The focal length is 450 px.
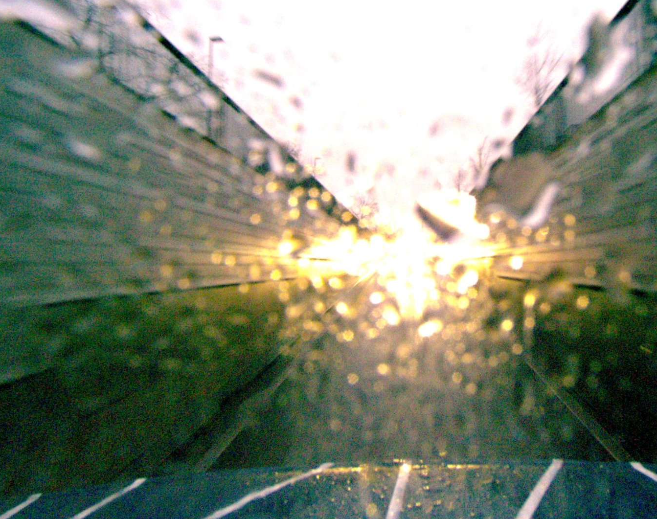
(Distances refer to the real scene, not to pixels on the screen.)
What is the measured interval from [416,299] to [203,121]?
6714 mm

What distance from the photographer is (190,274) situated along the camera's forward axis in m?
5.99

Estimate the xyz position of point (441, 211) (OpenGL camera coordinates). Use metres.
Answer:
(13.37, 5.61, -50.90)

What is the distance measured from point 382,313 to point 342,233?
9.12m

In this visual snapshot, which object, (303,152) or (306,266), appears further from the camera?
(303,152)

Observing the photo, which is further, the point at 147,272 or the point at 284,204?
the point at 284,204

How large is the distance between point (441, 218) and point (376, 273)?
3429 cm

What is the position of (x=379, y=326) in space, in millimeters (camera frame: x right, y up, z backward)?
(977, -1224, -8171)

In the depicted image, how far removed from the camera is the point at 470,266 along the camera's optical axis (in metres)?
14.9

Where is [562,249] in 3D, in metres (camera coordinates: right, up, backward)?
(3.20, 0.13, -5.62)

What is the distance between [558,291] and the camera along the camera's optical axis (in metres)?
5.75

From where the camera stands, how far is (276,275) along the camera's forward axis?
9.41 m

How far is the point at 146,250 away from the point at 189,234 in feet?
3.17

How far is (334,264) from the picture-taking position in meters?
16.4

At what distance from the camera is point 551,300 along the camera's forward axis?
618 centimetres

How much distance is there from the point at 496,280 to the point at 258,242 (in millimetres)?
5852

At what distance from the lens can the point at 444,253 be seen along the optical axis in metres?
27.0

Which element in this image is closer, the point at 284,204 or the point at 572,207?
the point at 572,207

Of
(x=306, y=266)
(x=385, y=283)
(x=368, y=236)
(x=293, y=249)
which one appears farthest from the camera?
(x=368, y=236)

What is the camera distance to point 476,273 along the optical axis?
1363 centimetres

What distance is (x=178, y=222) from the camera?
224 inches

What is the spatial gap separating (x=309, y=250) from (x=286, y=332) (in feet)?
14.9

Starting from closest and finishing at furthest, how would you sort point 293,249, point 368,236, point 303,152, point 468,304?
point 468,304 < point 293,249 < point 368,236 < point 303,152
